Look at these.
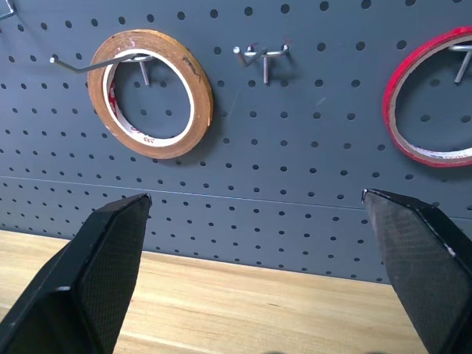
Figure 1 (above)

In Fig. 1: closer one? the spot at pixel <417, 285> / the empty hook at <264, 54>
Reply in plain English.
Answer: I'd say the spot at pixel <417, 285>.
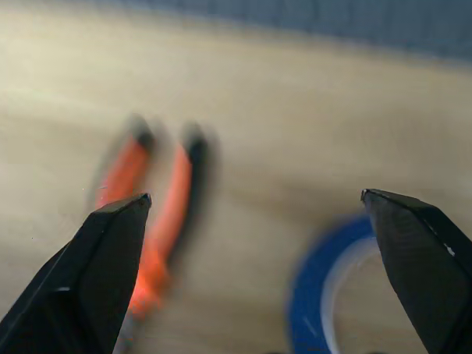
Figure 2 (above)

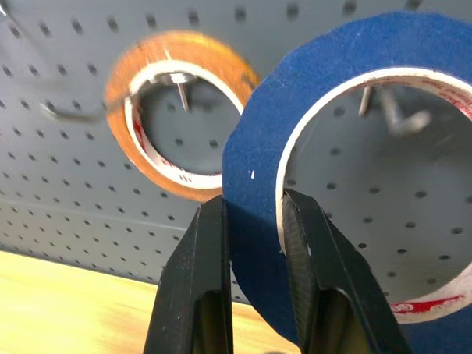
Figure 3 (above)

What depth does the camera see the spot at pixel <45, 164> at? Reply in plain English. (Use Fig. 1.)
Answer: Around 0.327 metres.
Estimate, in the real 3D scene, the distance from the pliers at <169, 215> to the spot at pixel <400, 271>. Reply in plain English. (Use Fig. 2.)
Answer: Approximately 0.118 metres.
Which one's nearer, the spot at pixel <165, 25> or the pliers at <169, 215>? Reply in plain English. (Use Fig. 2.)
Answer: It's the pliers at <169, 215>.
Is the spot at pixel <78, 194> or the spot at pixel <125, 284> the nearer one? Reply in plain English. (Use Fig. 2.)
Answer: The spot at pixel <125, 284> is in front.
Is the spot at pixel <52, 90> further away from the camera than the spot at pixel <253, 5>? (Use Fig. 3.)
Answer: Yes
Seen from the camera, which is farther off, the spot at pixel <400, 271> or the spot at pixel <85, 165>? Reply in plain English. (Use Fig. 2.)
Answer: The spot at pixel <85, 165> is more distant.
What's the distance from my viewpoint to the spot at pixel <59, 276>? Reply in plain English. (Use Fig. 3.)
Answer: About 0.342 metres from the camera.
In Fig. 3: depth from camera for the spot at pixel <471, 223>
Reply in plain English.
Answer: Estimated at 0.181 metres.
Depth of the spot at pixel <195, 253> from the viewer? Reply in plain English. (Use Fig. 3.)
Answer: Close to 0.071 metres.
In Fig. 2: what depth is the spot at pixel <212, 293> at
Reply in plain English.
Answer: The camera is 0.155 metres from the spot at pixel <212, 293>.
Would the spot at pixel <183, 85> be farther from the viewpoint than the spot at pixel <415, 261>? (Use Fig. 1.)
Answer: Yes
